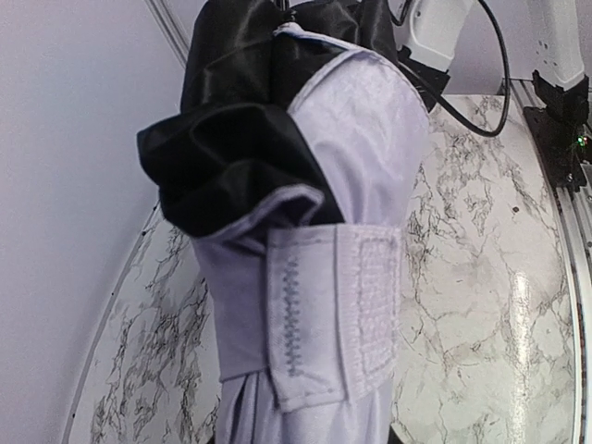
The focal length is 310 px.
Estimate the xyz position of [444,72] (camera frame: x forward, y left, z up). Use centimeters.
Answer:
(25.2, -13.6, 14.9)

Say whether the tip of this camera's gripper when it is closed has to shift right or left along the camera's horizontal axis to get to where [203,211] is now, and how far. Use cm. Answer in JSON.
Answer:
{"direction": "left", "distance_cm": 1.7}

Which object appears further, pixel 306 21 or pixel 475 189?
pixel 475 189

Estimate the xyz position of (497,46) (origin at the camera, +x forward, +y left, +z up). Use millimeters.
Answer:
(482, -402, 374)

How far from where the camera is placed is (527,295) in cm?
30.1

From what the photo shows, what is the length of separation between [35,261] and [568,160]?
2.865ft

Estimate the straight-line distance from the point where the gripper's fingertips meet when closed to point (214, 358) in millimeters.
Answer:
334

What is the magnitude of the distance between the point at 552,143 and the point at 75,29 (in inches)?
33.91

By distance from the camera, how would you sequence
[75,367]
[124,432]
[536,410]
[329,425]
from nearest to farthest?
1. [329,425]
2. [536,410]
3. [124,432]
4. [75,367]

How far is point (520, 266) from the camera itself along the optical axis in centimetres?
32.3

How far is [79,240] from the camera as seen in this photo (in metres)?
0.462

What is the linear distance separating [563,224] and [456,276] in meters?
0.190

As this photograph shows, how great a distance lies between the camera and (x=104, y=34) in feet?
1.492

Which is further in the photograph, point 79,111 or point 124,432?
point 79,111

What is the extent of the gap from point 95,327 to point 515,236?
2.296 feet

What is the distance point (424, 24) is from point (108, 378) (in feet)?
2.061

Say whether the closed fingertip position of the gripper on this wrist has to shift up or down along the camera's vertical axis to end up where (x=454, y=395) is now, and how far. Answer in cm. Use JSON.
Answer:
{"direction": "down", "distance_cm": 12.4}

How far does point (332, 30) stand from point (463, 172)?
43.9 centimetres

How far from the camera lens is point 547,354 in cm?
25.6

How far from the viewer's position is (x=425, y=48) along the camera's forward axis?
23.4cm

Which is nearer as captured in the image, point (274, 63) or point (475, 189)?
point (274, 63)

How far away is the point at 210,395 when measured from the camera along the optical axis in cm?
35.1

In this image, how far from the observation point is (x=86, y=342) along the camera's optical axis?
45.8cm

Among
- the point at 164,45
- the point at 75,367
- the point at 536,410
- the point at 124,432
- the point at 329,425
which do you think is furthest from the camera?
the point at 164,45

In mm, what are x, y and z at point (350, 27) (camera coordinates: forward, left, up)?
(64, -12, 49)

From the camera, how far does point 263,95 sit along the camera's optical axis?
54mm

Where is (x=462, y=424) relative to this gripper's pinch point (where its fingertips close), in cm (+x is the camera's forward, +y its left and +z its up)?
(15.9, -16.6, -15.0)
